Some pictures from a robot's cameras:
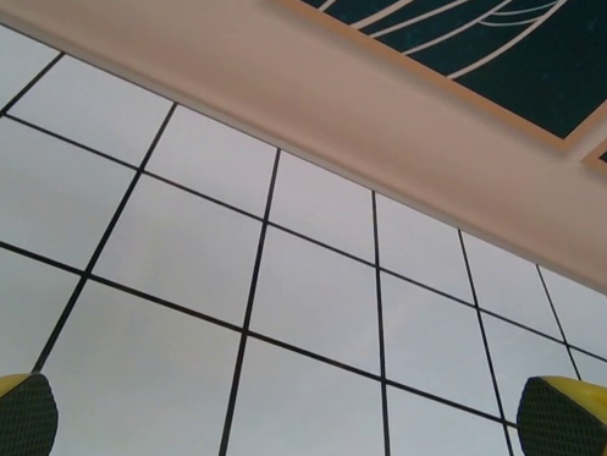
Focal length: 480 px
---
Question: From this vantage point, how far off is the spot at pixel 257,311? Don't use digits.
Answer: Thirty-one centimetres

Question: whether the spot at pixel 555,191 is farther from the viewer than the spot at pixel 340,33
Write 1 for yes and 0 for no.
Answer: 1

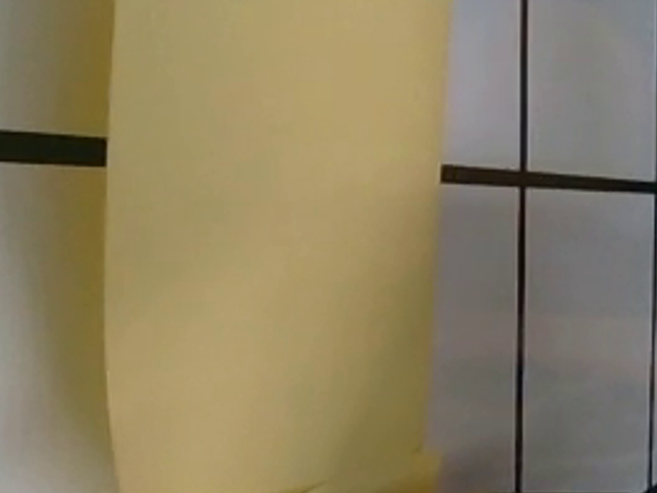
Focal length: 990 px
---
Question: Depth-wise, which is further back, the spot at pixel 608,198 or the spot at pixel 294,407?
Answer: The spot at pixel 608,198

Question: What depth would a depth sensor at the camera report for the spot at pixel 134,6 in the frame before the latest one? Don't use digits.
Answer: Forty-one centimetres

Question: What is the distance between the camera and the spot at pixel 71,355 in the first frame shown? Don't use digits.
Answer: Twenty-four centimetres

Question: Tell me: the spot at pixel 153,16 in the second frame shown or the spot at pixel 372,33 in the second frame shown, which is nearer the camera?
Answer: The spot at pixel 153,16 in the second frame shown

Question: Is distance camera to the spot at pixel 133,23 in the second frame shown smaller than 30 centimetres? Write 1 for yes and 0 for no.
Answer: 1

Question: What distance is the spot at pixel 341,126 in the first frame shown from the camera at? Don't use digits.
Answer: Forty-seven centimetres

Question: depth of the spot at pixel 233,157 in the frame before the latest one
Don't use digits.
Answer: Forty centimetres

